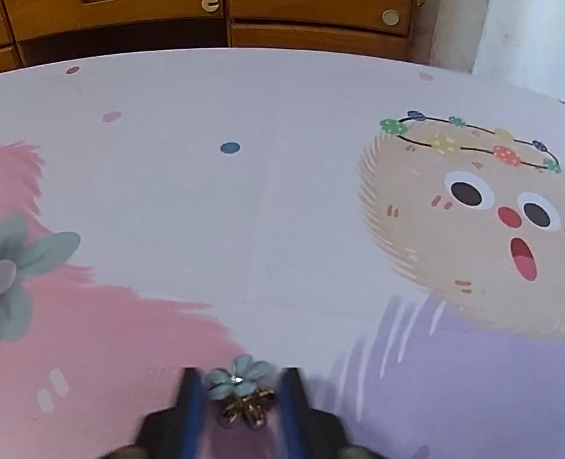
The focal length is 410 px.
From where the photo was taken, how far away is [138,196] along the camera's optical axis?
0.621ft

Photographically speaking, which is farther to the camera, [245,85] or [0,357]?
[245,85]

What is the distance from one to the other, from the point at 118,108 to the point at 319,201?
0.156 metres

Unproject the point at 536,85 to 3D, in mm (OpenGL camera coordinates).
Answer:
(279, 163, -358)

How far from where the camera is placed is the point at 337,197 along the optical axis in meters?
0.192

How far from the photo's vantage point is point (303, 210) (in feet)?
0.607

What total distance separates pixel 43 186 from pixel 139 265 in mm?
91

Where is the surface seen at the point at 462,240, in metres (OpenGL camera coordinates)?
(0.085, -0.003, -0.177)

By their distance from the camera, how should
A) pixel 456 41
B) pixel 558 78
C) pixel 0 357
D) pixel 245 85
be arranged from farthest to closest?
pixel 456 41
pixel 558 78
pixel 245 85
pixel 0 357

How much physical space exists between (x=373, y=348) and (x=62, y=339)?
119 mm

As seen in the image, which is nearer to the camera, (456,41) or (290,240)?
(290,240)

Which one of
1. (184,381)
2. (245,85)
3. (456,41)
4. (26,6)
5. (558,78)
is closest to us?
(184,381)

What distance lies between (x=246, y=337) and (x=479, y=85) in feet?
0.949

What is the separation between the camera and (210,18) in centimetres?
68.0

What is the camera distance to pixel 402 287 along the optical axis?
15.8 cm

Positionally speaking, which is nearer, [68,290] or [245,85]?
[68,290]

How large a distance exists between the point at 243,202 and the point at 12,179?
0.470 ft

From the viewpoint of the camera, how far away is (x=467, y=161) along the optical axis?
22.0 centimetres

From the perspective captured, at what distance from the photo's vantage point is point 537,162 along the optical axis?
0.750 ft

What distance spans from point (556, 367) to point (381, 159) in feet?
0.451

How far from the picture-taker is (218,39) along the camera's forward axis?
71.9cm

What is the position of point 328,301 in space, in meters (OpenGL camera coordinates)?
(0.018, -0.027, -0.152)

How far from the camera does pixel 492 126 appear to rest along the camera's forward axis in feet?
0.826
